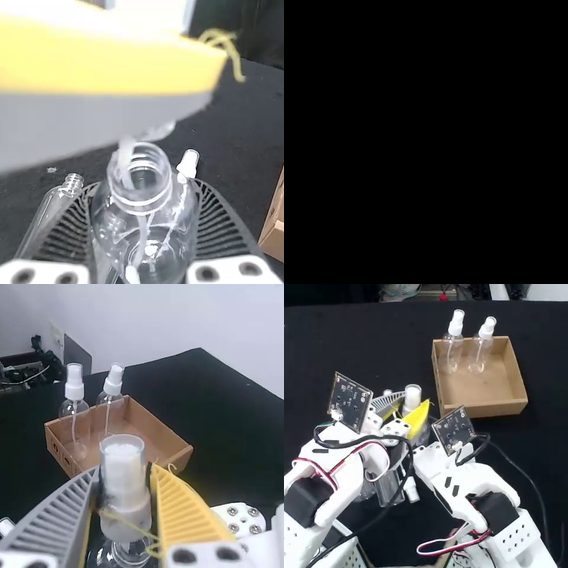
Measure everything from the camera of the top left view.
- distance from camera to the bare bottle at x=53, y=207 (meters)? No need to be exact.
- 0.24 m
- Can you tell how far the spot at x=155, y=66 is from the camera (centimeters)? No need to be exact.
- 8 cm
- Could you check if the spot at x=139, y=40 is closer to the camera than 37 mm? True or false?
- false
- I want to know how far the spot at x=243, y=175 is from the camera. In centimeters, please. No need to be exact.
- 29 cm
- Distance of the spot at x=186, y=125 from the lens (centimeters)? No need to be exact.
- 33 cm
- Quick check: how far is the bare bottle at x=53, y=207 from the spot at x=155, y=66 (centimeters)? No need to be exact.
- 20 cm
